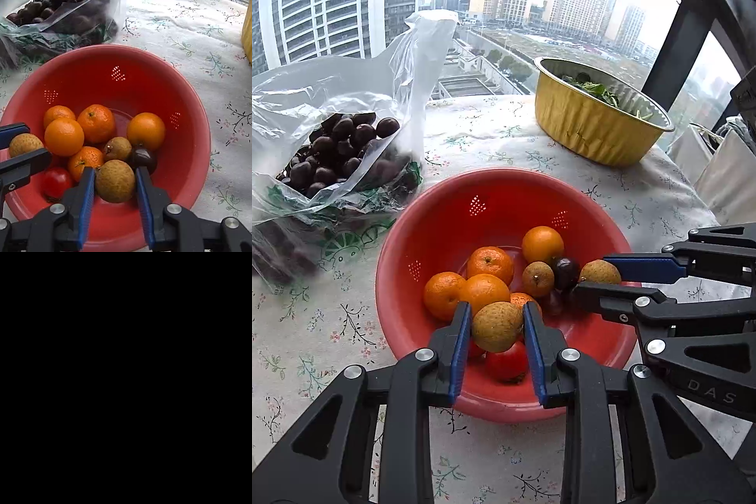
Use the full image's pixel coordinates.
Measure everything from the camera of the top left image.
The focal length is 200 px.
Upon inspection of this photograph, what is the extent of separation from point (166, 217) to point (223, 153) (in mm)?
147

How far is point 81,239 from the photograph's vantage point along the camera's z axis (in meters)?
0.068

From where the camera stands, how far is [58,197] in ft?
0.555

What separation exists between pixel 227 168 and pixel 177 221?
0.472ft

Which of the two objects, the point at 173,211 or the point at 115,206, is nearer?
the point at 173,211

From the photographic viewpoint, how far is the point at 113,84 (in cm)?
21.3

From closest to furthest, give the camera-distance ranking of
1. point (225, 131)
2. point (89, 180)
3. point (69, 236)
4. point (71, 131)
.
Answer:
point (69, 236) < point (89, 180) < point (71, 131) < point (225, 131)

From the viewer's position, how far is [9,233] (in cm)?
6.0

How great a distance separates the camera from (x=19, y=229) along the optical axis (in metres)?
0.065

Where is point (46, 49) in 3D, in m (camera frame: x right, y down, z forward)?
(-0.106, -0.104, 0.230)

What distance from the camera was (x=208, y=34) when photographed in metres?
0.257

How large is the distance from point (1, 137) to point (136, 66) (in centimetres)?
14.1

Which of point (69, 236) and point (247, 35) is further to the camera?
point (247, 35)

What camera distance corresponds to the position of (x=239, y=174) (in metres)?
0.183

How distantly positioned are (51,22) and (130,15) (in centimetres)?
14.0

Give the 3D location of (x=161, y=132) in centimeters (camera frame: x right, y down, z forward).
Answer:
(3.2, 0.6, 17.8)

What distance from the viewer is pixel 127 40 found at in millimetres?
262
